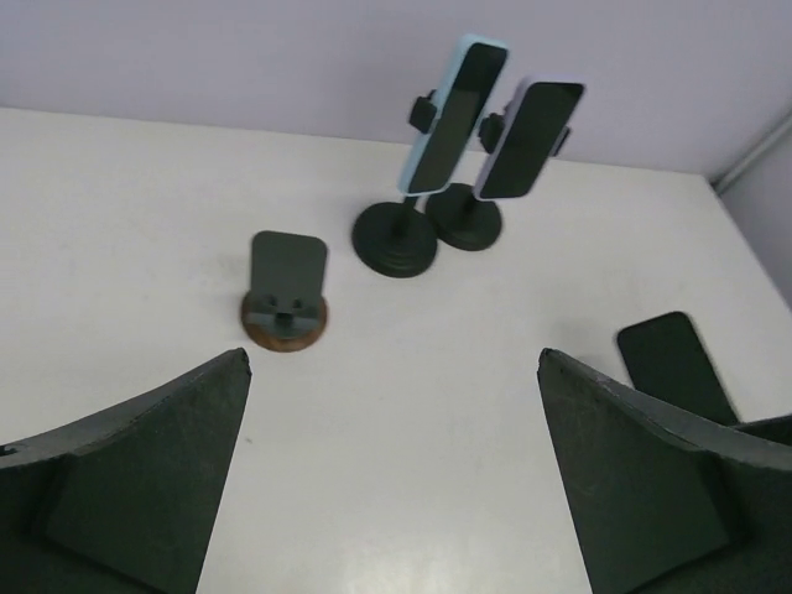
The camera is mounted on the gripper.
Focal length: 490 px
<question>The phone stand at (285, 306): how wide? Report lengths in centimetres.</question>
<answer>Around 6.7 centimetres.</answer>
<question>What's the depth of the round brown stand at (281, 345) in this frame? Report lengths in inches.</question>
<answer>Around 19.8 inches.</answer>
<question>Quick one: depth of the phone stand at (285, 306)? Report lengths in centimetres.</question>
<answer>Around 46.8 centimetres.</answer>
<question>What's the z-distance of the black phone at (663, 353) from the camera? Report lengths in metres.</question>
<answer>Around 0.473 metres.</answer>
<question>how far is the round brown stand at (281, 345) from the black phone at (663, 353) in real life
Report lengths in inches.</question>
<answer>Around 15.1 inches.</answer>
